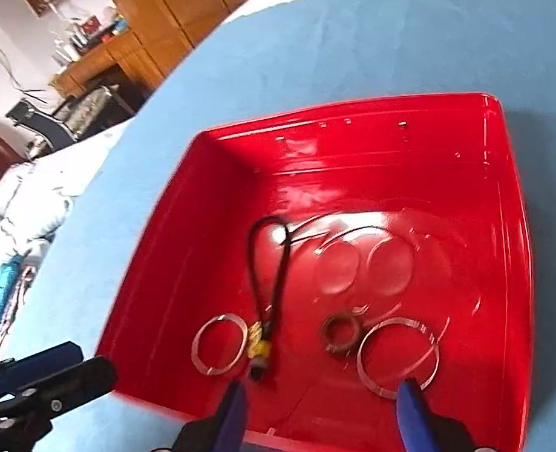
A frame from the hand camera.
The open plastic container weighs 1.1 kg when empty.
> The surface at <431, 286> is how far from the camera? Reply in plain English.
Seen from the camera, the surface at <431, 286> lies at a depth of 21.2 cm.
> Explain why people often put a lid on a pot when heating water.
A lid traps heat and steam, so the water boils sooner and uses less energy.
> Checking: how far is the surface at <189, 403> from my camera right now? Reply in plain English.
The camera's distance to the surface at <189, 403> comes out to 22.9 cm.
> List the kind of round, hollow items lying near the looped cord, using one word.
Rings
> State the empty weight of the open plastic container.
The open plastic container weighs 1.1 kg when empty.
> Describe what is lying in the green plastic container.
The plastic container is red, not green, and it holds a dark looped cord and a few rings.
> Give me the depth of the surface at <55, 100>. Reply in plain English.
In this image, the depth of the surface at <55, 100> is roughly 261.7 cm.
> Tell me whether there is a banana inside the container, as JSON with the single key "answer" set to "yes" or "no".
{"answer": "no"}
> Which one is less deep in the scene, the red tray seen at <165, 267> or the surface at <28, 215>? Reply in plain English.
Between the red tray seen at <165, 267> and the surface at <28, 215>, the one more in the foreground is the red tray seen at <165, 267>.
